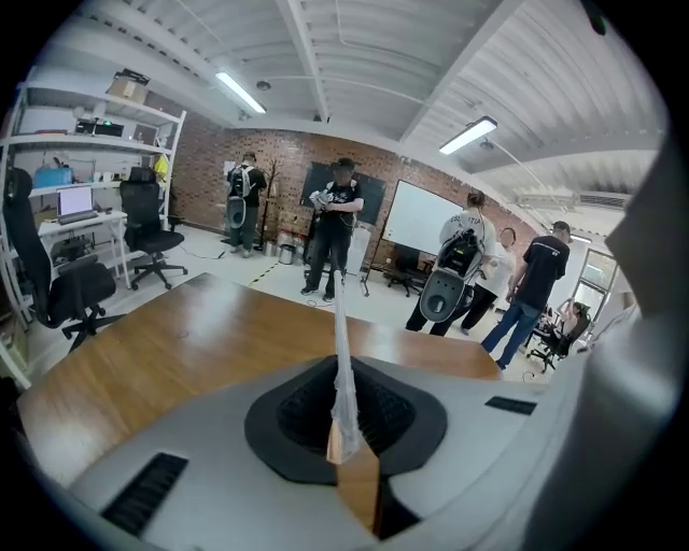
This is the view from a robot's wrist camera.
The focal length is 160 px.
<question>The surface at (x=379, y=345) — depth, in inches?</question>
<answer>Roughly 14 in from the viewpoint.</answer>
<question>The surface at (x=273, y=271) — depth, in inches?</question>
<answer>Roughly 88 in from the viewpoint.</answer>
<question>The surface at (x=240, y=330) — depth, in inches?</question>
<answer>Roughly 12 in from the viewpoint.</answer>
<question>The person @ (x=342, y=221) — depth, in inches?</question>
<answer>Roughly 63 in from the viewpoint.</answer>
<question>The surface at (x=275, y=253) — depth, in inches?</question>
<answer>Roughly 109 in from the viewpoint.</answer>
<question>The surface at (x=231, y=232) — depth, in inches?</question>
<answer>Roughly 91 in from the viewpoint.</answer>
